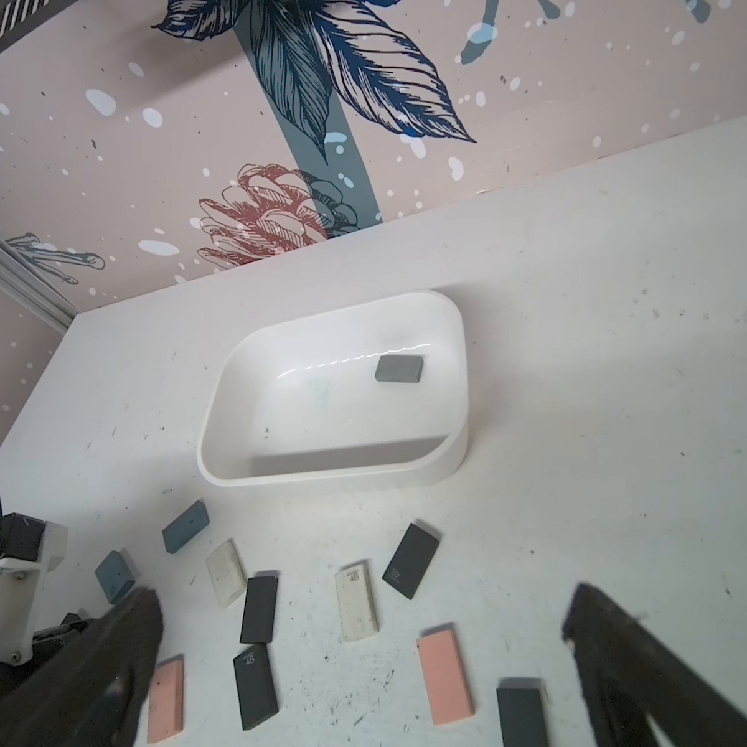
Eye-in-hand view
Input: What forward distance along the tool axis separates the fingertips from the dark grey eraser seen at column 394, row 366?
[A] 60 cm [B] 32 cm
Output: [B] 32 cm
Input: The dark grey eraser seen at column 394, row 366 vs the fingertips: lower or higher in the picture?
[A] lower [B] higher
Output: [B] higher
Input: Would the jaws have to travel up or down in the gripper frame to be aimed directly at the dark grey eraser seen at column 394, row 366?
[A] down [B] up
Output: [A] down
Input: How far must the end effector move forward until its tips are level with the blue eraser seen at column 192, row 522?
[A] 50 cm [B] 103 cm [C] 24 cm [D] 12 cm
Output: [C] 24 cm
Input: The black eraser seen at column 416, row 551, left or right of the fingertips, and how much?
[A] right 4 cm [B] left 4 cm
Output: [A] right 4 cm
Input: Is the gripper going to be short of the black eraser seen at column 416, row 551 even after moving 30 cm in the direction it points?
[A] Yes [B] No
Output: [B] No
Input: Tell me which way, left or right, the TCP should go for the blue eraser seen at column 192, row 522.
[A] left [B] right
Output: [A] left
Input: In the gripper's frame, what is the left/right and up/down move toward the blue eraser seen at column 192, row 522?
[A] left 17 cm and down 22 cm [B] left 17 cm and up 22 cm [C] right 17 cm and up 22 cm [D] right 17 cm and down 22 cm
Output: [A] left 17 cm and down 22 cm
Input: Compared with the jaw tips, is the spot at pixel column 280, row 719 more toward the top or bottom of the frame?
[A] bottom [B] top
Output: [A] bottom
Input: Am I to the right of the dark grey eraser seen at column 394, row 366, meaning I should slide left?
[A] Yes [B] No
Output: [B] No
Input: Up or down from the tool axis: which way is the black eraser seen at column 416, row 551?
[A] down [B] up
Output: [A] down
